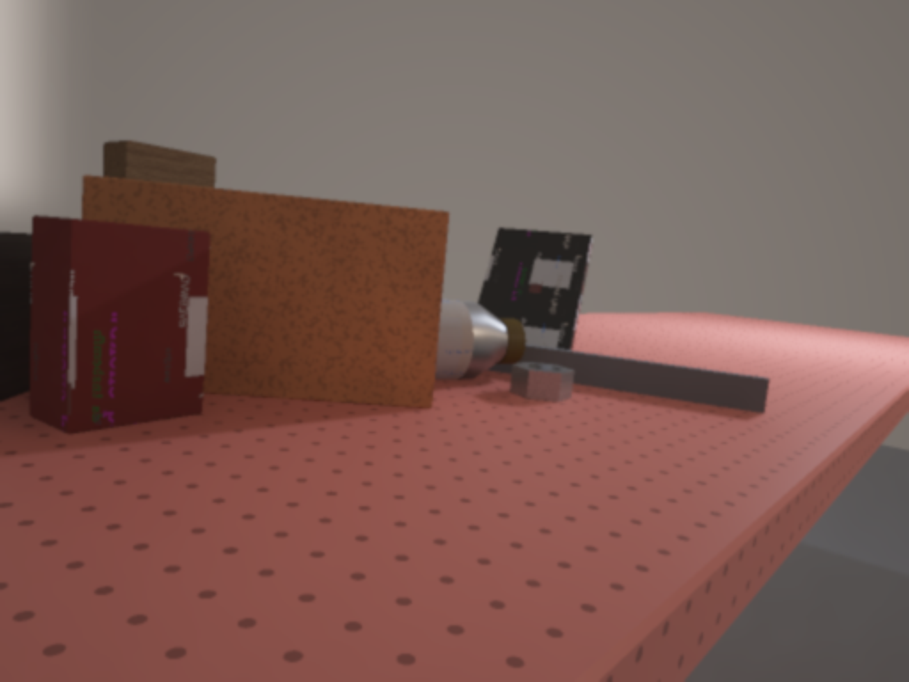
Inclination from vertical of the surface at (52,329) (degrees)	0 deg
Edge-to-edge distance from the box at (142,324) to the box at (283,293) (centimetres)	1.9 cm
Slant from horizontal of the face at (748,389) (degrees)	90 deg
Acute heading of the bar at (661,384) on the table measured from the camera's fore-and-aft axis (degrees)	69 deg
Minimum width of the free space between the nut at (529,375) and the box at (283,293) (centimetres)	5.5 cm
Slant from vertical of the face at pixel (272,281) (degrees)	0 deg
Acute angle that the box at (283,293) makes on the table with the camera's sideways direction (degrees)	5 deg
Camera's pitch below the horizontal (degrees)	7 deg
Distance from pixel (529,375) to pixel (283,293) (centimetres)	14.6 cm
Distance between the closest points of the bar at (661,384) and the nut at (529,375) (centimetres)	4.0 cm
